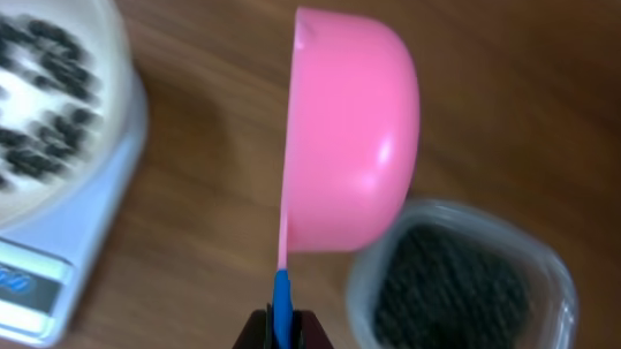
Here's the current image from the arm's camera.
Query: To aim at the pink scoop at (353, 107), where should the TCP go, across and up or down?
Result: 0.6 in right, 2.1 in up
Query: Which direction and how far sideways to align the fingertips with the small white square digital scale at (5, 277)?
Result: 7.2 in left
Query: What forward distance along the tool axis separates the fingertips from the small white square digital scale at (5, 277)?
Result: around 4.9 in
